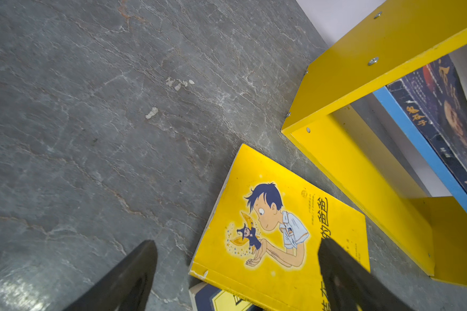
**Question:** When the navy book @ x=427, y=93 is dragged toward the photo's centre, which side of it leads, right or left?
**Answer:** left

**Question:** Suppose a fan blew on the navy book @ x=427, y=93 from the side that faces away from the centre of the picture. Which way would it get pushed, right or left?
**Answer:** left

